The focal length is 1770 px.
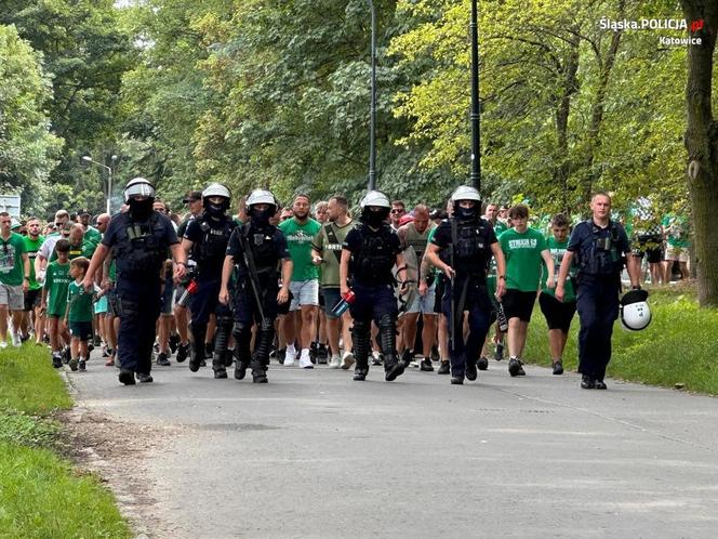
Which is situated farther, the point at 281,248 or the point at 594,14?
the point at 594,14

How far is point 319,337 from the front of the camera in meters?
21.8

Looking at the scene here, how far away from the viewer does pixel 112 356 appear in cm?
2116

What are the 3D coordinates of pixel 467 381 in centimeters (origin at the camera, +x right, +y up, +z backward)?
(107, -111, -1750)

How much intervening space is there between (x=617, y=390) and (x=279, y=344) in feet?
19.2

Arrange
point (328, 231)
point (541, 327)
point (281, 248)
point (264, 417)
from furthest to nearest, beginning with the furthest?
point (541, 327), point (328, 231), point (281, 248), point (264, 417)

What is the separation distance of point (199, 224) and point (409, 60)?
67.3 ft

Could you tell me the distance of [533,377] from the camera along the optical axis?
18.6 meters

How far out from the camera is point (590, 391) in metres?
16.3

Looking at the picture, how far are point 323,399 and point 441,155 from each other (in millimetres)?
21263

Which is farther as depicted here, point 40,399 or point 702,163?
point 702,163

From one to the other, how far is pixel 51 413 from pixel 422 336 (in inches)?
322

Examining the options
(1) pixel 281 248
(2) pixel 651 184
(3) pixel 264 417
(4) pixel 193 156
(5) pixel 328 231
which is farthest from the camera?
(4) pixel 193 156

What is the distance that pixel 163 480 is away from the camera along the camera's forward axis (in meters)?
9.46

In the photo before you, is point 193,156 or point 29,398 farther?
point 193,156

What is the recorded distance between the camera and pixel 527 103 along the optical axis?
3362 centimetres

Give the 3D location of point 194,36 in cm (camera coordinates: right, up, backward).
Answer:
(-659, 931, -7081)

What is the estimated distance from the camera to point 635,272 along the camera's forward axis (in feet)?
53.9

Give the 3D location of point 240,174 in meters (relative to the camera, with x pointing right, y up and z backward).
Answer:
(-3.48, 2.78, -52.09)

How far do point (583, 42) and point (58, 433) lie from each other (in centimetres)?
2286

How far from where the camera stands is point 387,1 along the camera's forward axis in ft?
154

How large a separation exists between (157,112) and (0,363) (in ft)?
153

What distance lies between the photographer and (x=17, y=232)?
26703 millimetres
